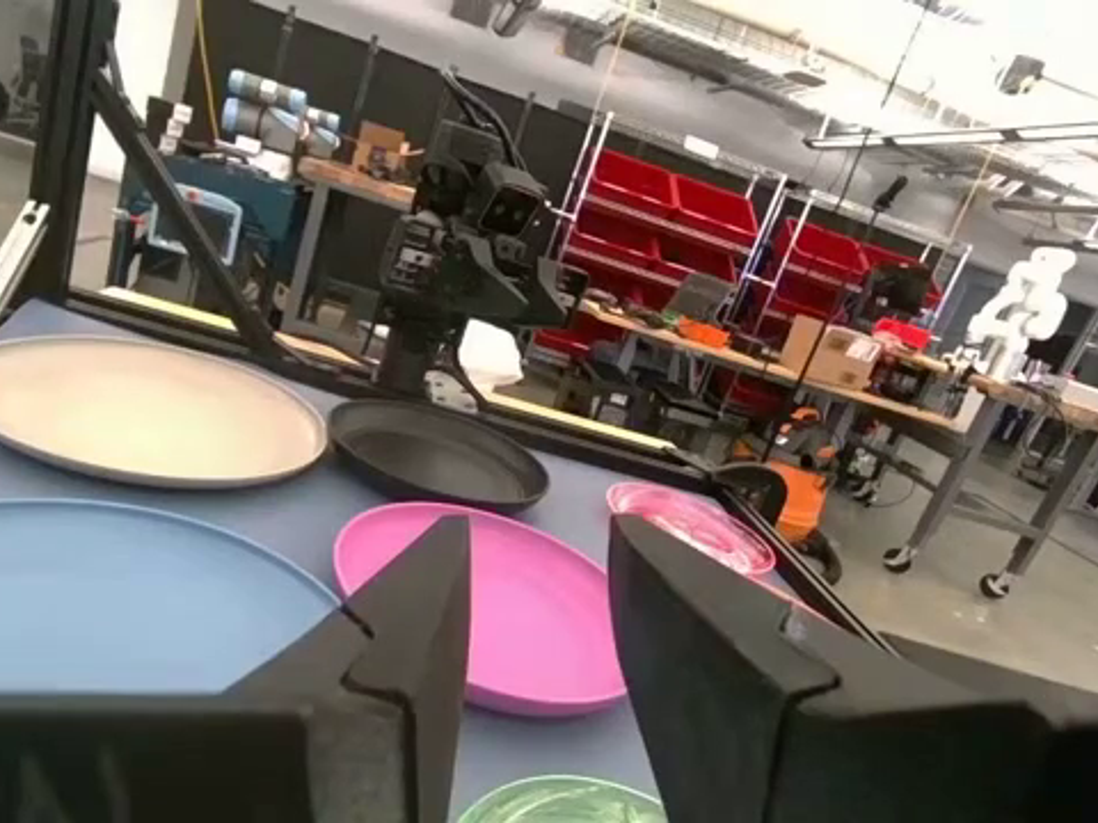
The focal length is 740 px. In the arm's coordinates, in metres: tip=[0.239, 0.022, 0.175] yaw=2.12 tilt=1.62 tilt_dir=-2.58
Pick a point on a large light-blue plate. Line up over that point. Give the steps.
Large light-blue plate: pixel (30, 595)
Going straight down, the gripper lands: below the picture
Offset right in the picture ≈ -0.160 m
Offset up in the picture ≈ 0.194 m
Picture right, in the arm's axes = (cos(yaw), sin(yaw)) = (cos(2.12), sin(2.12)) = (-0.522, 0.853)
Picture up, in the arm's axes = (-sin(yaw), cos(yaw)) = (-0.853, -0.522)
Move = offset right · picture right + offset up · picture up = -0.160 · (-0.522, 0.853) + 0.194 · (-0.853, -0.522) = (-0.082, -0.238) m
Target = tip + move = (0.239, 0.022) + (-0.082, -0.238) = (0.157, -0.216) m
Length of the move = √((-0.082)² + (-0.238)²) = 0.252 m
Lined up before moving (within 0.02 m)? 0.252 ≥ 0.02, so no
